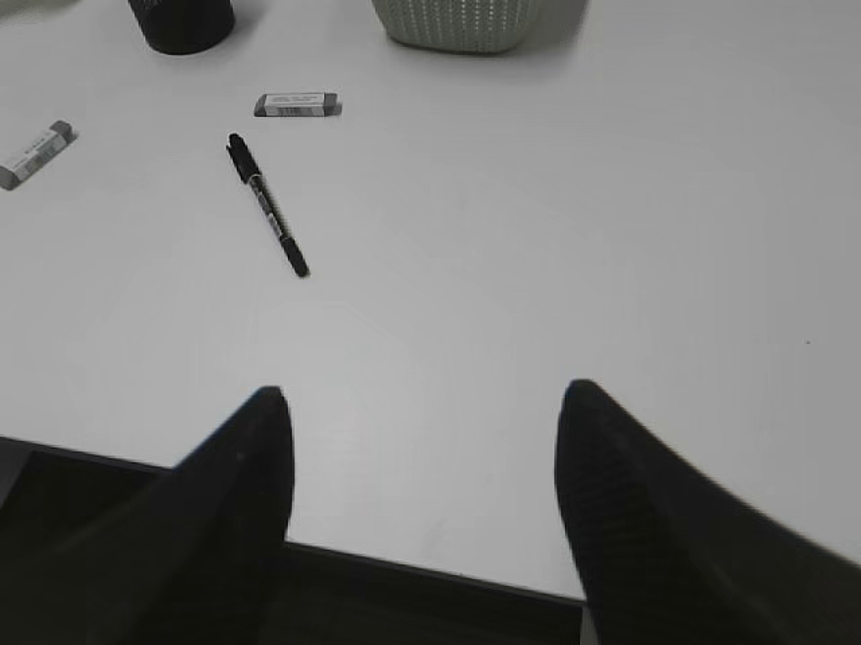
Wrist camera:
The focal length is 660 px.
- To aim at the eraser at 297,102, where should the TCP go, across and up or down in centimeters? Answer in JSON. Positive means left and up.
- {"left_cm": 8.8, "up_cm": 0.2}
- Determine the axial distance between the fingertips and the pen at 268,206. Measure in centimeters. Answer in JSON.
- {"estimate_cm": 32.8}
- Camera-to-eraser at 297,102 range in centimeters? Answer in JSON.
- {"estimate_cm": 49.3}
- Does the pen at 268,206 appear on the right-hand side relative to the gripper? Answer in JSON.
- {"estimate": false}
